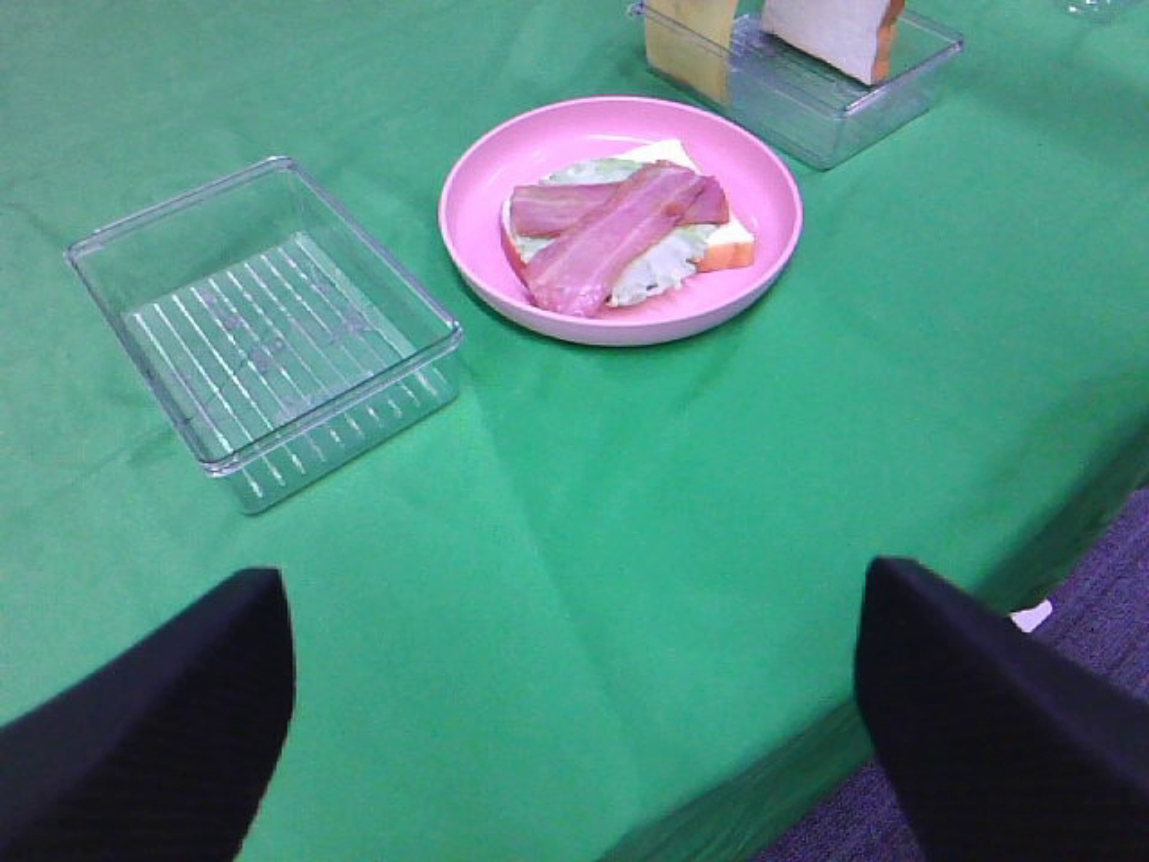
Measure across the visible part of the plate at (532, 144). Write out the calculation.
Physical size ≈ 20.7 cm
Edges: (440, 220), (801, 220)
Apparent size = 801 − 440 = 361 px
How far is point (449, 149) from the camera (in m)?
0.608
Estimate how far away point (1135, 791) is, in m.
0.067
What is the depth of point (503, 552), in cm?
40.6
